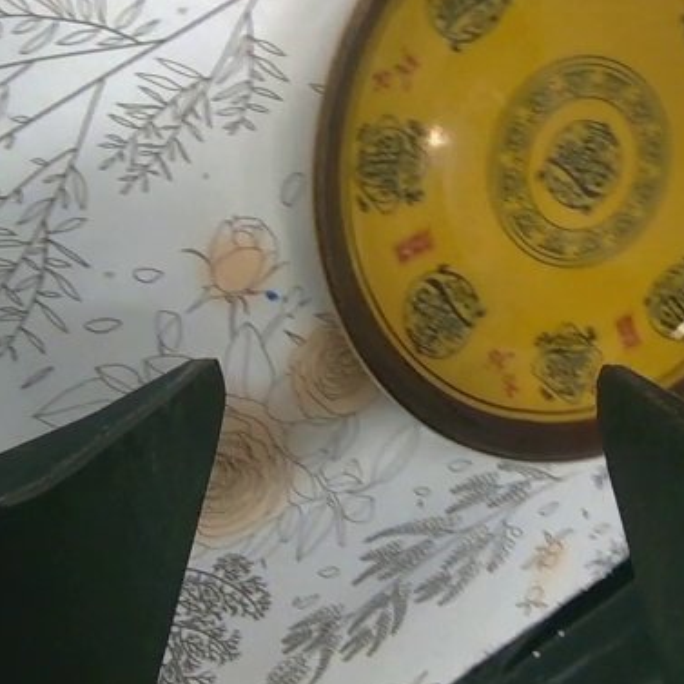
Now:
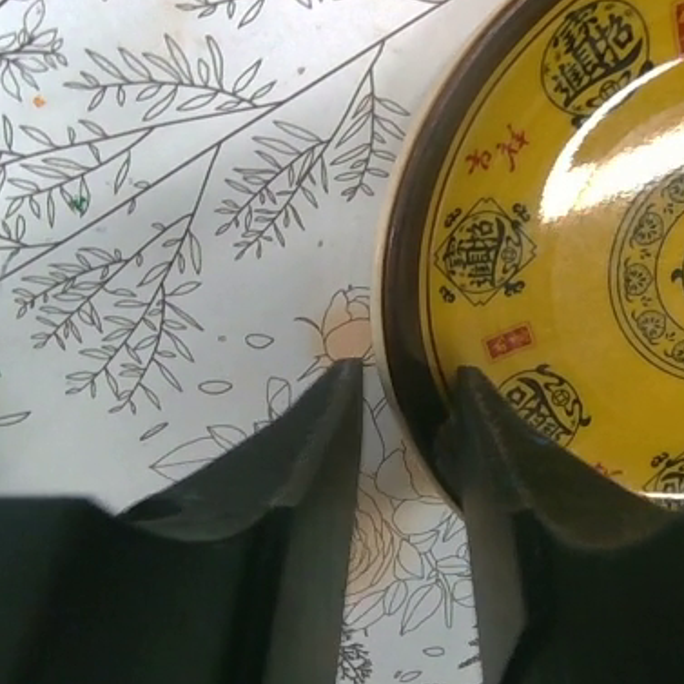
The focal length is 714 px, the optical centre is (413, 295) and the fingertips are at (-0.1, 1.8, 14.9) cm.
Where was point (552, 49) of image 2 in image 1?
out of view
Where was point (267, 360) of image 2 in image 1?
[156, 293]
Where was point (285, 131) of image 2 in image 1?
[168, 68]
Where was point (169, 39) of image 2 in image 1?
out of view
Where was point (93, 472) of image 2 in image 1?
out of view
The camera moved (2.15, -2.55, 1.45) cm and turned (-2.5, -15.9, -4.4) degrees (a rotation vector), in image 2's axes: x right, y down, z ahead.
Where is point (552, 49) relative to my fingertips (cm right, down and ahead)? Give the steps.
Match in image 1: out of view, so can't triangulate
Depth ≈ 13.3 cm
Right of the camera = (x - centre x) * depth / focal length = (552 - 413) * 13.3 / 714 = 2.6 cm
Down from the camera = (y - centre y) * depth / focal length = (49 - 295) * 13.3 / 714 = -4.6 cm
From the fingertips = (right, down, depth) - fingertips = (2.6, -4.6, 13.3) - (-0.1, 1.8, 14.9) = (2.7, -6.4, -1.6) cm
Would closing now pinch that exact spot? no
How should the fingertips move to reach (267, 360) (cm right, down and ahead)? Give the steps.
Match in image 1: (156, 293)
Lens distortion: small
Without the rotation = (156, 293) rotated by (2.5, 15.9, 4.4) degrees = (366, 251)
Parallax in y = 251 - 360 = -109 px
Pixels from centre = 251 - 295 = -44 px
Depth = (focal length * move down - pixels from centre * move ahead) / parallax = (714 * (-2.55) - (-44) * 1.45) / (-109) = (-1820.7 - (-63.8)) / (-109) = -1756.9 / (-109) = 16.1 cm
Right of the camera = (x - centre x) * depth / focal length = (267 - 413) * 16.1 / 714 = -3.3 cm
Down from the camera = (y - centre y) * depth / focal length = (360 - 295) * 16.1 / 714 = 1.5 cm
From the fingertips = (right, down, depth) - fingertips = (-3.3, 1.5, 16.1) - (-0.1, 1.8, 14.9) = (-3.2, -0.3, 1.2) cm
Would closing now pinch that exact spot? maybe
